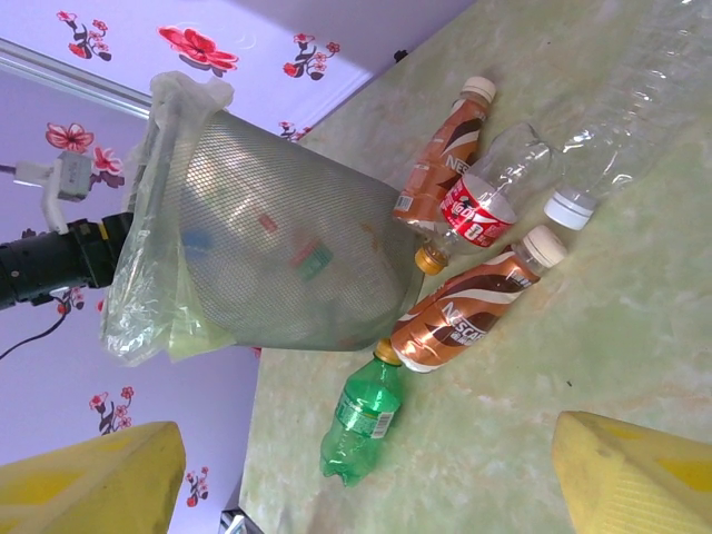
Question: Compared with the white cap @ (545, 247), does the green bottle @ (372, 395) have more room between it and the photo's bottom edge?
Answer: No.

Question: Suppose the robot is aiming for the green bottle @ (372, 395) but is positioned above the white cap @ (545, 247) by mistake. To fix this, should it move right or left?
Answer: Left.

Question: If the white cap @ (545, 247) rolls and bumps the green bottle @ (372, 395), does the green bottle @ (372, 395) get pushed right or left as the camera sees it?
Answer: Left.

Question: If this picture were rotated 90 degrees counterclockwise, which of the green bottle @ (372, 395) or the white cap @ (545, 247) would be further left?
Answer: The white cap.

